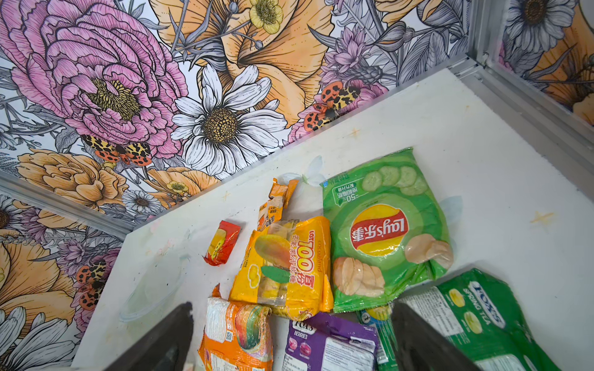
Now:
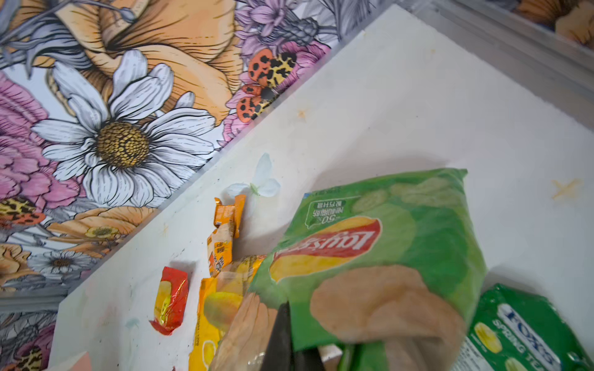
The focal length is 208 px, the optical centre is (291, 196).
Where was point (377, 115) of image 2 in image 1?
[413, 143]
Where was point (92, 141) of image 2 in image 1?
[203, 117]
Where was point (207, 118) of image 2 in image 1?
[282, 121]
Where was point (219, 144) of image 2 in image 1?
[283, 142]
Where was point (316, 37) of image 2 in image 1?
[379, 80]
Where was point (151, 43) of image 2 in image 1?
[265, 63]
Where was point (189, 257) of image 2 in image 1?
[241, 218]
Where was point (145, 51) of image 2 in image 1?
[259, 67]
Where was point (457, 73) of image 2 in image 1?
[481, 125]
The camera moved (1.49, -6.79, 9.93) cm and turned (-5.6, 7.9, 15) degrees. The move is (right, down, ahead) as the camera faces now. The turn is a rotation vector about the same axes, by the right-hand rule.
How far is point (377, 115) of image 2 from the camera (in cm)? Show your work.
Same point in image 1: (413, 143)
Lens distortion: small
Without the rotation = (413, 143) rotated by (5.6, -7.9, -15) degrees = (362, 99)
Disparity in y = 99 - 115 = -16 px
Pixels from centre = 99 - 196 = -97 px
Depth = (focal length * move down - pixels from centre * move ahead) / disparity = (208 * (-6.79) - (-97) * 9.93) / (-16) = (-1412.32 - (-963.21)) / (-16) = -449.11 / (-16) = 28.1 cm
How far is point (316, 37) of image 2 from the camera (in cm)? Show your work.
Same point in image 1: (379, 80)
Lens distortion: small, but non-square pixels can throw off triangulation
Depth by eye: about 36.3 cm
